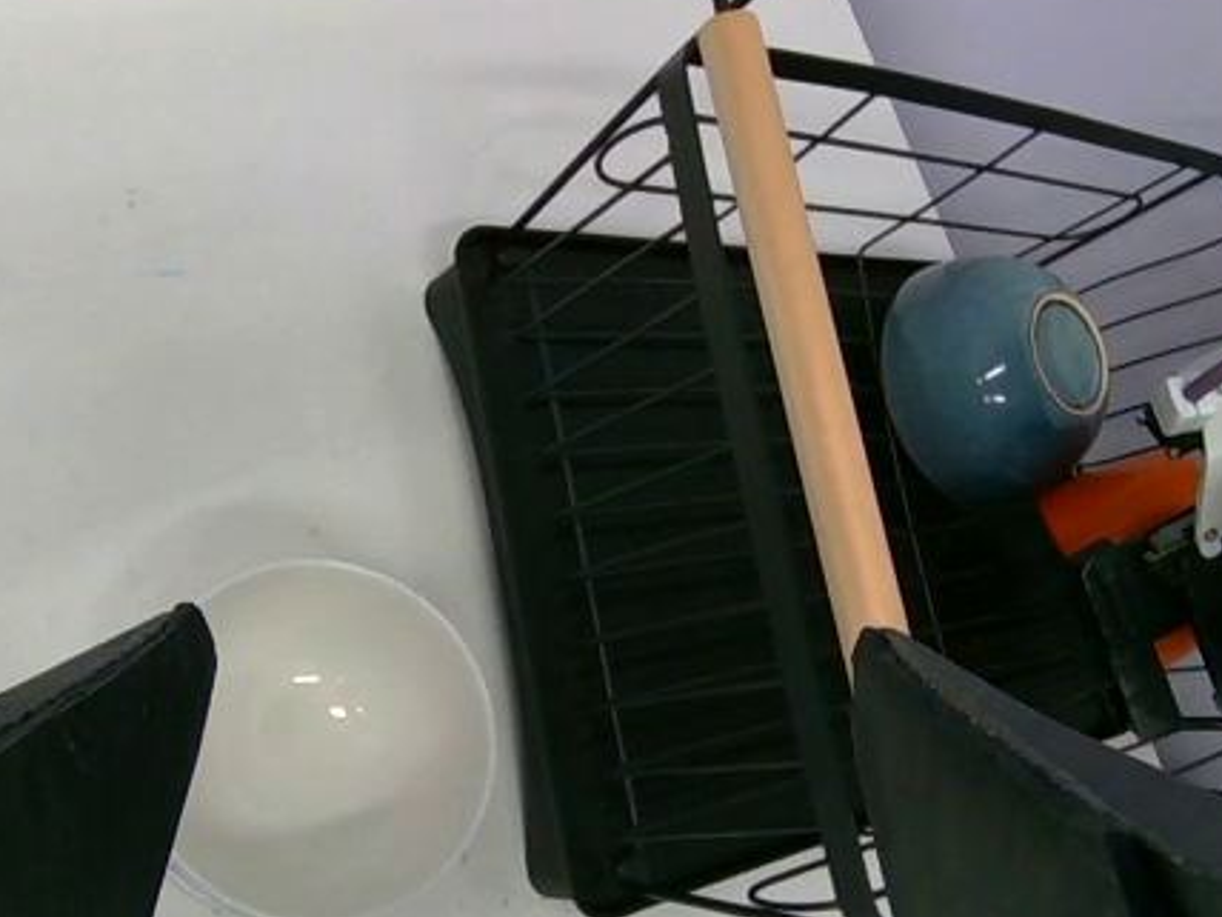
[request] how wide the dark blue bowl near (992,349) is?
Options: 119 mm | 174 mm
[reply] 119 mm
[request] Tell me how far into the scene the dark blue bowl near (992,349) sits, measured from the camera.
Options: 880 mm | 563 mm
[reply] 563 mm
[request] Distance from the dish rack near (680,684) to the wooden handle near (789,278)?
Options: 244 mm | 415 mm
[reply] 244 mm
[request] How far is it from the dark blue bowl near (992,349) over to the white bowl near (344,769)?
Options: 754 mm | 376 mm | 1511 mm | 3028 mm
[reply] 376 mm
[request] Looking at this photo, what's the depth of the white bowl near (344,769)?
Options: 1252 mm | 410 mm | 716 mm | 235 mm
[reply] 410 mm
